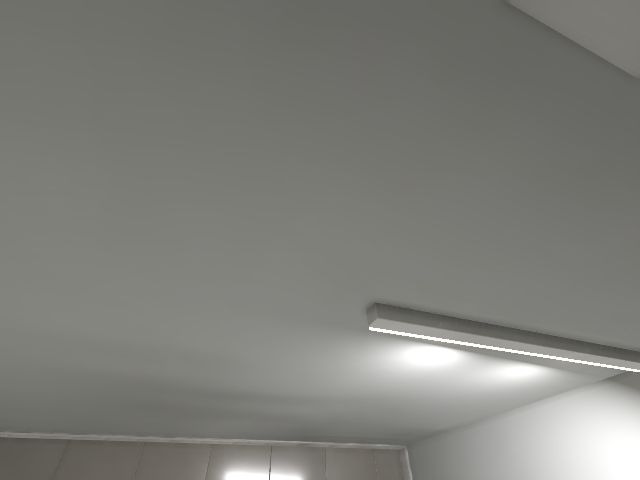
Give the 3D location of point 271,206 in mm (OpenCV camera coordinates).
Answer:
(-86, -59, 542)

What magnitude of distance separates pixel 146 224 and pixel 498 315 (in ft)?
2.997

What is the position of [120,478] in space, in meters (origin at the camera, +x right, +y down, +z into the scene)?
(-1.149, 1.374, 1.758)

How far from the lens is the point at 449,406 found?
157.0 centimetres

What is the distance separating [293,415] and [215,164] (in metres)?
1.534

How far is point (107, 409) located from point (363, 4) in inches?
71.89

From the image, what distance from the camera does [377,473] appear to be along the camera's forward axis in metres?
2.259

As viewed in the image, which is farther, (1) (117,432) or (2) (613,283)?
(1) (117,432)

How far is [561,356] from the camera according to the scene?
38.55 inches

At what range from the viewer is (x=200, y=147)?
453 mm

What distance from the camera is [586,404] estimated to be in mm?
1358

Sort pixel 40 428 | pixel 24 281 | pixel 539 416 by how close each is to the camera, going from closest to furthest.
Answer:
pixel 24 281
pixel 539 416
pixel 40 428

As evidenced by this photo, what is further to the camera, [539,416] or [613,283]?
[539,416]

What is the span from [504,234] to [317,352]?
0.673 meters

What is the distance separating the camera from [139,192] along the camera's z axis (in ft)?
1.673

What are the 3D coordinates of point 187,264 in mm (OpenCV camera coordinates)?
(-284, 52, 654)

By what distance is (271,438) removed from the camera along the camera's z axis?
2018 millimetres

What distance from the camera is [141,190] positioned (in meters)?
0.507

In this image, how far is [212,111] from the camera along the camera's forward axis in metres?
0.414

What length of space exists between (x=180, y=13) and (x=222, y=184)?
23.1 cm

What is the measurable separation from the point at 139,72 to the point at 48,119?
6.21 inches

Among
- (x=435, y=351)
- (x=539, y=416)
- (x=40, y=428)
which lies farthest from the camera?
(x=40, y=428)

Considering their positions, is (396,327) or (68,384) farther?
(68,384)
